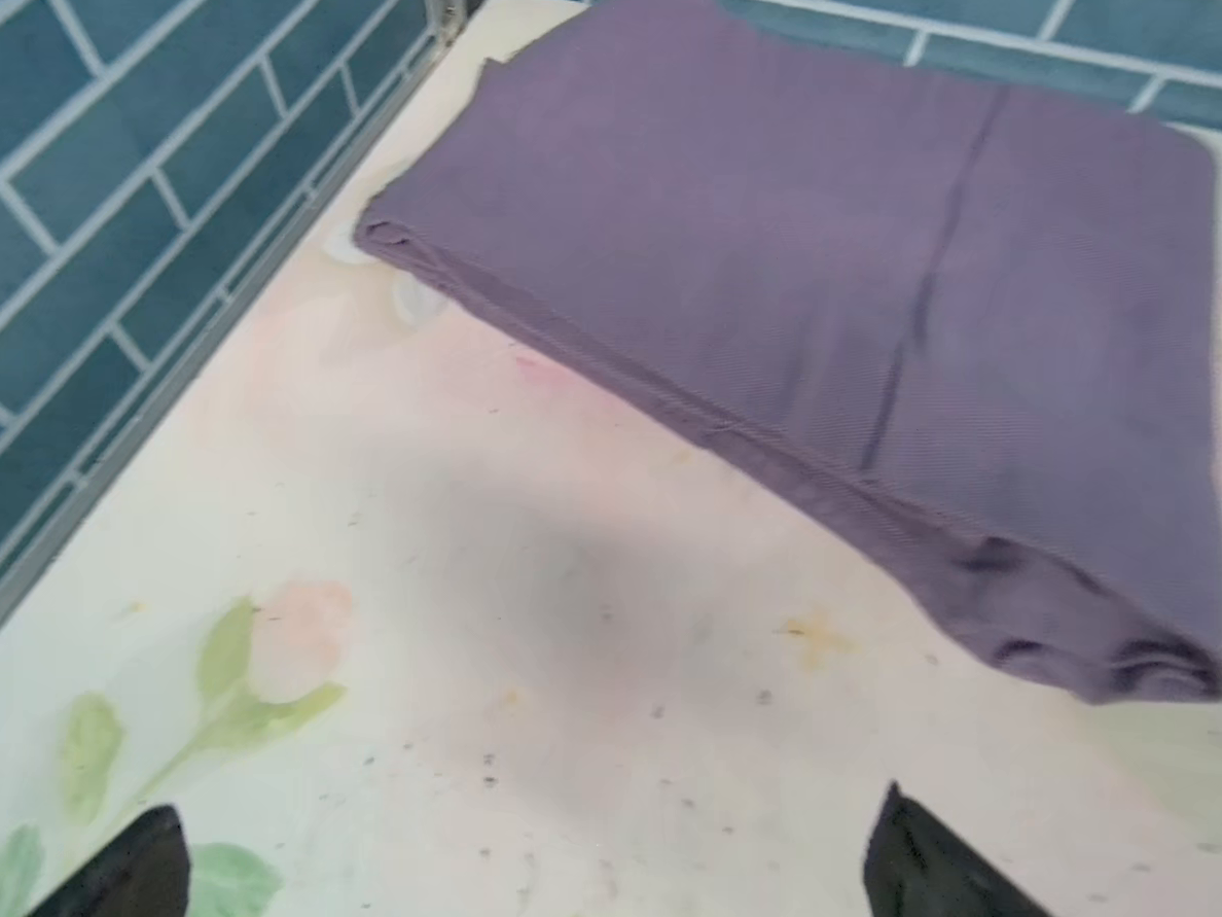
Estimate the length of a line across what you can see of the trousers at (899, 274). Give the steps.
Actual span ≈ 39.0 cm
Edges: (542, 38), (1214, 483)
Apparent span = √((1214 − 542)² + (483 − 38)²) = 806 px
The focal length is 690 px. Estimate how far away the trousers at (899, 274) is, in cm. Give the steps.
Distance from the camera = focal length × actual span ÷ apparent span = 690 × 39.0 ÷ 806 = 33.4 cm
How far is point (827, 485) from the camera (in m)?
0.28
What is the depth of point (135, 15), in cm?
31.1
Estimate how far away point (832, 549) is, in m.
0.26
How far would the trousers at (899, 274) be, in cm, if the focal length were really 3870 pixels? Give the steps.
Distance from the camera = focal length × actual span ÷ apparent span = 3870 × 39.0 ÷ 806 = 187.3 cm
